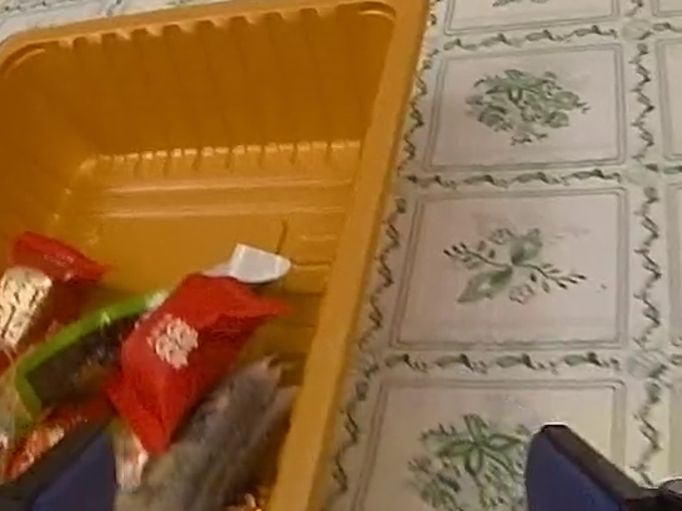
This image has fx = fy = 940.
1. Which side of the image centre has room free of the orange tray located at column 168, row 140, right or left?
right
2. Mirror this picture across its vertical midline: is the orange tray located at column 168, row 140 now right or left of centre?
right
